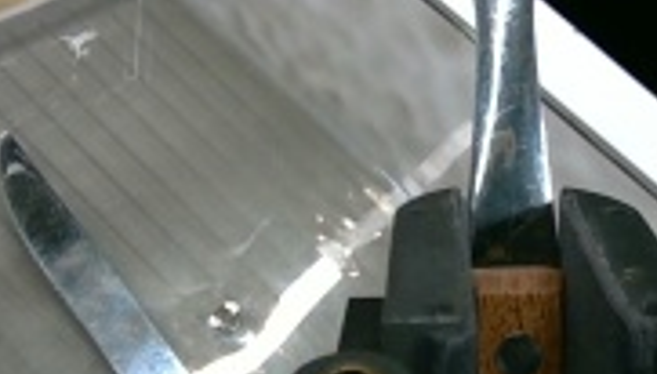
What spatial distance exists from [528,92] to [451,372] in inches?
1.40

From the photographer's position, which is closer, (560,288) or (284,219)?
(560,288)

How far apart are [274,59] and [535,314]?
20.5 centimetres

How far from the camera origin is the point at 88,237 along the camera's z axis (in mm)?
232

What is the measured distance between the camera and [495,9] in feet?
0.300

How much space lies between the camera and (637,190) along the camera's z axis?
197 millimetres

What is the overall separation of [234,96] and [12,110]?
0.220 ft

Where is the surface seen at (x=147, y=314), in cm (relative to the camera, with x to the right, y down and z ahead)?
(-4.9, 3.5, 22.5)

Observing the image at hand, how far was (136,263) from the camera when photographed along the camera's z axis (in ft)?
0.774

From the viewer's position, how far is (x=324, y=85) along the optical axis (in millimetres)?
269

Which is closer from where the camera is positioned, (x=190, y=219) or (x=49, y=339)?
(x=49, y=339)

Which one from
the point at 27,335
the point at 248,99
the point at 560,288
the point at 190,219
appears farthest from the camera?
the point at 248,99

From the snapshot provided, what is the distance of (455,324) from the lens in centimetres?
7.3

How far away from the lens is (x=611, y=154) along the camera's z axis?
0.201 metres

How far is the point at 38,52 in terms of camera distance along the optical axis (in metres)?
0.270

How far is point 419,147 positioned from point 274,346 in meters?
0.076

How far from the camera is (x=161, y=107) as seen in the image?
268 mm

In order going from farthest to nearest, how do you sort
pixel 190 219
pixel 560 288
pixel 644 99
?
pixel 644 99 > pixel 190 219 > pixel 560 288

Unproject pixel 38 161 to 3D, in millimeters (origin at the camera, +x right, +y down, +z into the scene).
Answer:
(-84, -7, 248)

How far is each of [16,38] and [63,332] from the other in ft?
0.344

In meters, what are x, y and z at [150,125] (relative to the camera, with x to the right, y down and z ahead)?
(-0.055, -0.020, 0.264)

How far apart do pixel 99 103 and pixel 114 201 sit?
38 millimetres

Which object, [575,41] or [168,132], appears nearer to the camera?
[168,132]
